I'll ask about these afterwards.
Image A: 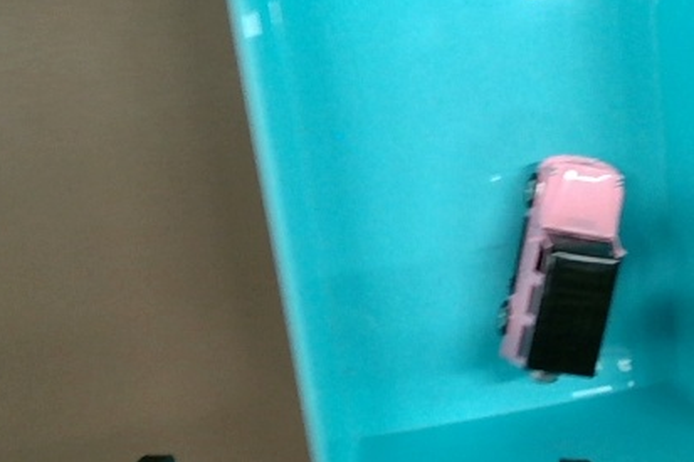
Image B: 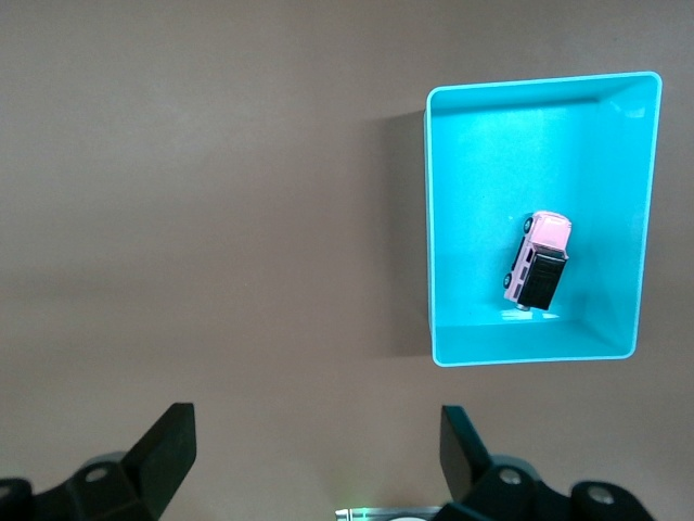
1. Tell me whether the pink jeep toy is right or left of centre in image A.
Right.
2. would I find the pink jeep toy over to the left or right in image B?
Right.
